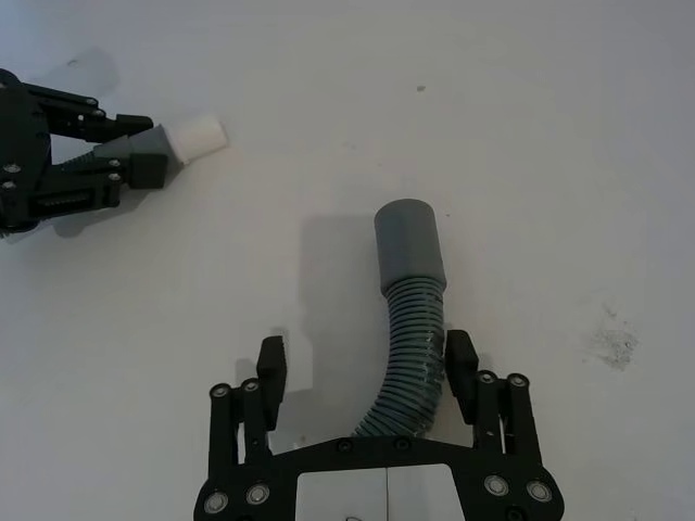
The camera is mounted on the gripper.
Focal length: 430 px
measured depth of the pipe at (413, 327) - 168 mm
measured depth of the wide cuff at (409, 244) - 178 mm
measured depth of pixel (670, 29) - 256 mm
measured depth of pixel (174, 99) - 273 mm
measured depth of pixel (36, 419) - 197 mm
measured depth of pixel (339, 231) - 220 mm
